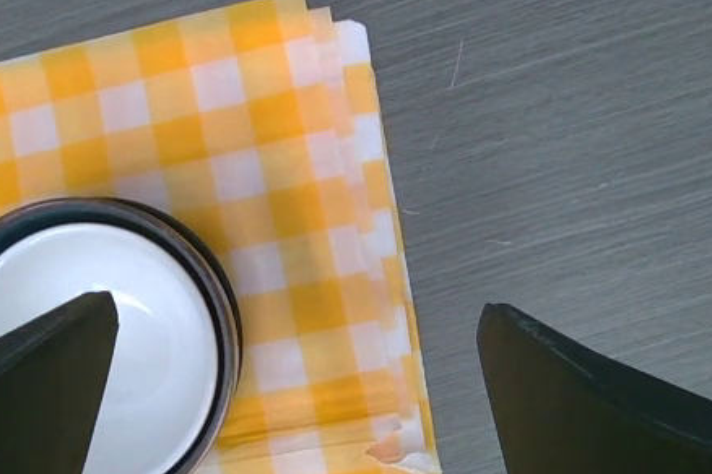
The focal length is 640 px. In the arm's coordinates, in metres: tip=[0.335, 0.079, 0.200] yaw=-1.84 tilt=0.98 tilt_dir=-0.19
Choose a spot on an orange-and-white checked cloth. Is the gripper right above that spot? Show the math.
Orange-and-white checked cloth: pixel (231, 119)
Going straight down, the gripper lands at: (341, 311)
Error right in the image ≈ -0.058 m
Error up in the image ≈ 0.100 m
Image right, in the arm's axes = (cos(yaw), sin(yaw)) = (cos(-1.84), sin(-1.84)) = (-0.266, -0.964)
Image up, in the arm's axes = (-sin(yaw), cos(yaw)) = (0.964, -0.266)
Move = error right · image right + error up · image up = -0.058 · (-0.266, -0.964) + 0.100 · (0.964, -0.266) = (0.112, 0.029) m
New position = tip + move = (0.335, 0.079) + (0.112, 0.029) = (0.447, 0.108) m
Length of the move = √(0.112² + 0.029²) = 0.116 m
Lined up (within 0.02 m)? 0.116 ≥ 0.02, so no
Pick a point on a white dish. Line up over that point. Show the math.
White dish: pixel (160, 392)
Going straight down, the gripper lands at: (341, 311)
Error right in the image ≈ -0.075 m
Error up in the image ≈ -0.035 m
Image right, in the arm's axes = (cos(yaw), sin(yaw)) = (cos(-1.84), sin(-1.84)) = (-0.266, -0.964)
Image up, in the arm's axes = (-sin(yaw), cos(yaw)) = (0.964, -0.266)
Move = error right · image right + error up · image up = -0.075 · (-0.266, -0.964) + (-0.035) · (0.964, -0.266) = (-0.014, 0.082) m
New position = tip + move = (0.335, 0.079) + (-0.014, 0.082) = (0.321, 0.161) m
Length of the move = √((-0.014)² + 0.082²) = 0.083 m
Lined up to begin with (within 0.02 m)? 0.083 ≥ 0.02, so no
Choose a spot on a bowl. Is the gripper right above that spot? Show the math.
Bowl: pixel (51, 250)
Going straight down, the gripper lands at: (341, 311)
Error right in the image ≈ -0.122 m
Error up in the image ≈ 0.025 m
Image right, in the arm's axes = (cos(yaw), sin(yaw)) = (cos(-1.84), sin(-1.84)) = (-0.266, -0.964)
Image up, in the arm's axes = (-sin(yaw), cos(yaw)) = (0.964, -0.266)
Move = error right · image right + error up · image up = -0.122 · (-0.266, -0.964) + 0.025 · (0.964, -0.266) = (0.057, 0.111) m
New position = tip + move = (0.335, 0.079) + (0.057, 0.111) = (0.392, 0.190) m
Length of the move = √(0.057² + 0.111²) = 0.125 m
Lined up (within 0.02 m)? 0.125 ≥ 0.02, so no
